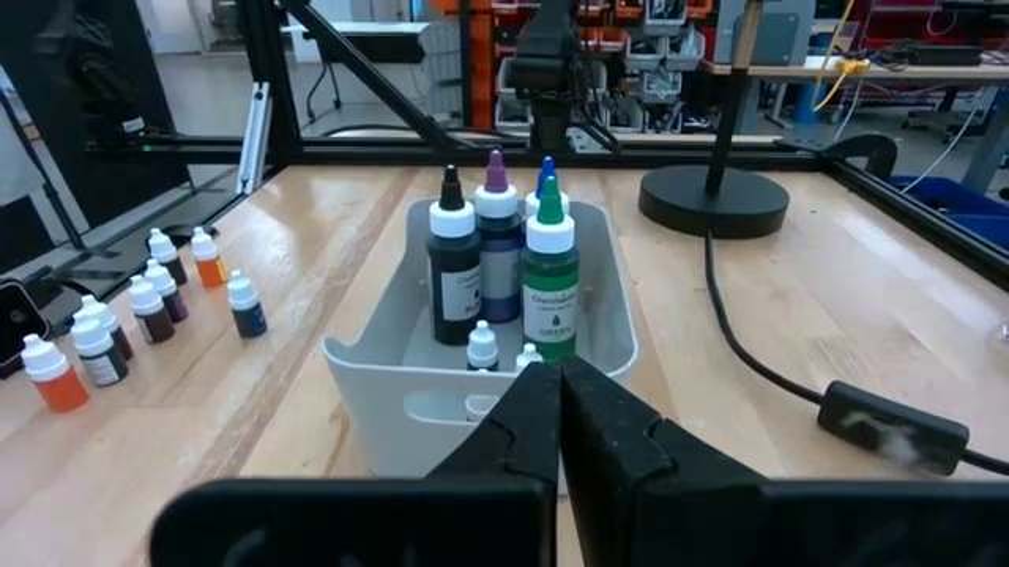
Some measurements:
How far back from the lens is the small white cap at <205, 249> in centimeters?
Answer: 41.1 cm
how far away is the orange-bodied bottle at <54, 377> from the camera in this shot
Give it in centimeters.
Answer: 29.0 cm
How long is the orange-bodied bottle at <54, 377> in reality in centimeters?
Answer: 4.8 cm
